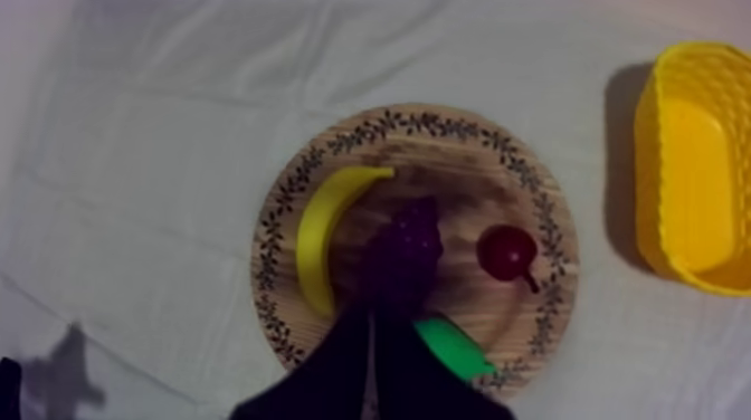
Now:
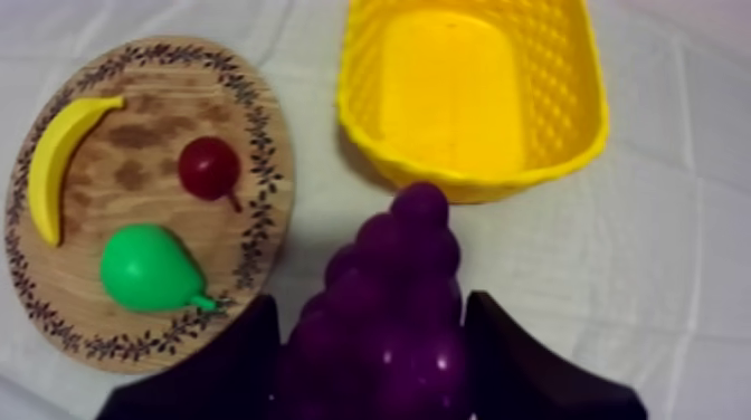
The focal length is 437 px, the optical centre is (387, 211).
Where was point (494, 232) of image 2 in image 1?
[709, 302]
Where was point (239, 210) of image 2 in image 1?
[536, 291]
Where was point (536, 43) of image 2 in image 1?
out of view
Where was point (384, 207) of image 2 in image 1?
[641, 284]
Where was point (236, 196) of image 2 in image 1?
[532, 277]
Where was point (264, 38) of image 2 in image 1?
[532, 116]
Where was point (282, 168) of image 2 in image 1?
[568, 253]
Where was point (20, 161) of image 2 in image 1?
[264, 223]
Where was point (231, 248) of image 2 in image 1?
[526, 322]
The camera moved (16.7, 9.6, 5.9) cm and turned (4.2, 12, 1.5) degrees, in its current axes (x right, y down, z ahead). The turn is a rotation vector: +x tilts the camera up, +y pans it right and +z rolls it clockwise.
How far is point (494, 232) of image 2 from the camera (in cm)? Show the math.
Same point in image 1: (709, 302)
Lens distortion: too large to triangulate
Estimated depth ≈ 34.4 cm
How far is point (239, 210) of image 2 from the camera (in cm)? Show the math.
Same point in image 1: (536, 291)
Lens distortion: too large to triangulate
Estimated depth ≈ 32.4 cm
